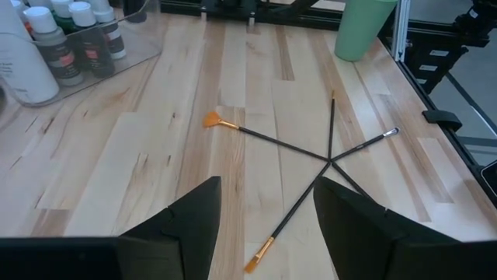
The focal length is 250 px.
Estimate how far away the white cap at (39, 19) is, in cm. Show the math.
Actual span ≈ 2.5 cm
Edges: (31, 24), (51, 14)
Apparent span = √((51 − 31)² + (24 − 14)²) = 22 px
Distance from the camera = focal length × actual span ÷ apparent span = 250 × 2.5 ÷ 22 = 28.4 cm
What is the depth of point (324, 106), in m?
0.410
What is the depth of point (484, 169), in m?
0.332
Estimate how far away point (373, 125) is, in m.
0.391
